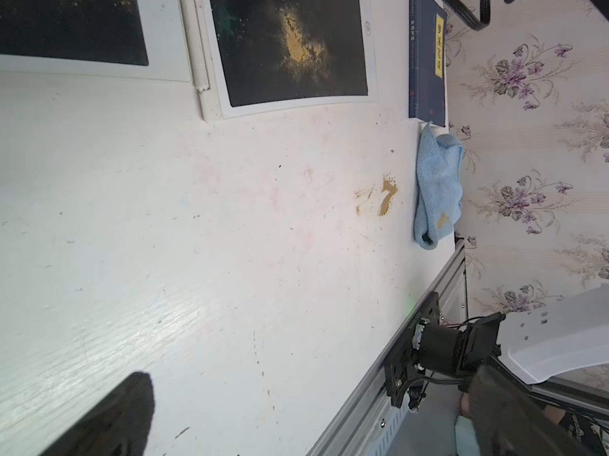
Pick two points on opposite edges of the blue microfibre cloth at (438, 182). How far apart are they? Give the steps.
Actual span ≈ 17.1 cm
Edges: (436, 245), (441, 135)
Span in the image = √((441 − 436)² + (245 − 135)²) = 110 px
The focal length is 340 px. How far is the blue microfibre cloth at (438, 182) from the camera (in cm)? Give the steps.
Distance = focal length × actual span ÷ span in the image = 340 × 17.1 ÷ 110 = 52.9 cm
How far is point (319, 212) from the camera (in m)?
0.325
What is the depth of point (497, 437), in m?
0.082
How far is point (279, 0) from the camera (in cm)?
27.5
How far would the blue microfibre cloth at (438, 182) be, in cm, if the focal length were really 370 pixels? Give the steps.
Distance = focal length × actual span ÷ span in the image = 370 × 17.1 ÷ 110 = 57.5 cm
